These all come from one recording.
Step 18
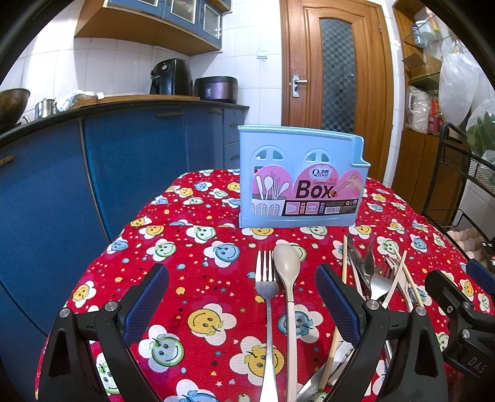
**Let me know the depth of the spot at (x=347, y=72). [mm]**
Approximately 951 mm

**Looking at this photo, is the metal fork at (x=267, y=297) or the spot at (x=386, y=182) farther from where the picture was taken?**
The spot at (x=386, y=182)

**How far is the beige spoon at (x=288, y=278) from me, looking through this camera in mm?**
Approximately 168 mm

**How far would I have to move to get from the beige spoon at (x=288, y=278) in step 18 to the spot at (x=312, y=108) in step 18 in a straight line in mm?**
Approximately 1370 mm

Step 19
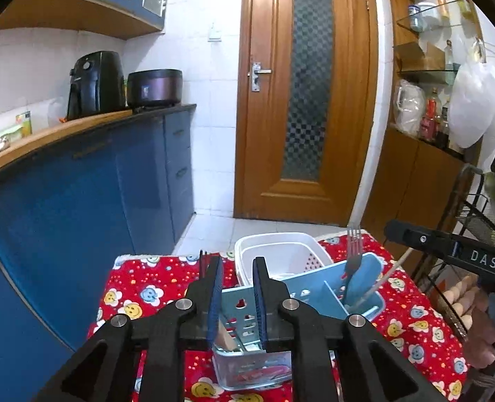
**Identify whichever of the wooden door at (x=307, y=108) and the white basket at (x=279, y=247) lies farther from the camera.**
The wooden door

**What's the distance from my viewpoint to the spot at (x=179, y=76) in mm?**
Approximately 968 mm

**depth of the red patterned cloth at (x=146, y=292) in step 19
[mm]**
Approximately 300 mm

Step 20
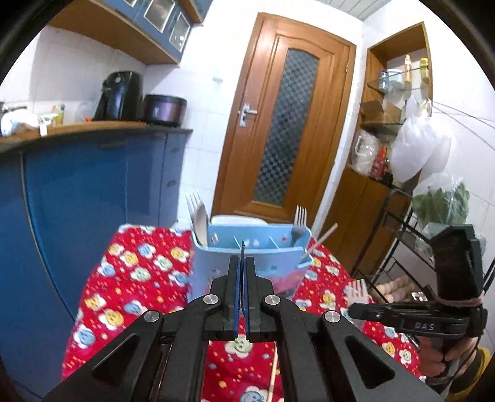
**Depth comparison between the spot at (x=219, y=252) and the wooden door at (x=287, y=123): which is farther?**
The wooden door at (x=287, y=123)

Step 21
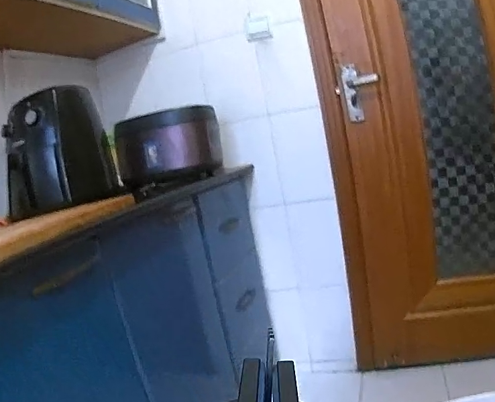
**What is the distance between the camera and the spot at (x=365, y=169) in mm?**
Approximately 1253 mm

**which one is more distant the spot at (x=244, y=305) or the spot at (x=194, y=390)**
The spot at (x=244, y=305)

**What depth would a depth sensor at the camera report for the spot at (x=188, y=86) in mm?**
Approximately 1396 mm

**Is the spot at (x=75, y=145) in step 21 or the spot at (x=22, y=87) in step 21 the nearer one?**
The spot at (x=75, y=145) in step 21

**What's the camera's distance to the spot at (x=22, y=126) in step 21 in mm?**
Approximately 813 mm

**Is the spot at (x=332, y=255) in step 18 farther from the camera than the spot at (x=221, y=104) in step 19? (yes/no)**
No

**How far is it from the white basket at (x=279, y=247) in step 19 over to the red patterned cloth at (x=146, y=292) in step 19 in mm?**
Approximately 231 mm

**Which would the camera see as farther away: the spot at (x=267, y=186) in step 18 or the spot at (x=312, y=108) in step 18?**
The spot at (x=312, y=108) in step 18

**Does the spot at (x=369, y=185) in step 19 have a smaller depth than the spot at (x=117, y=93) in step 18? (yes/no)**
No

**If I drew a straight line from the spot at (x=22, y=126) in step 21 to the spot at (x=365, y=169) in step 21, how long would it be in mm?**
Approximately 968 mm

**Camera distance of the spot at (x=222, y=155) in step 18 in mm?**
Approximately 1159 mm

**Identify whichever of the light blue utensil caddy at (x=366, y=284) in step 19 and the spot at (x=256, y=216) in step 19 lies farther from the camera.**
The spot at (x=256, y=216) in step 19

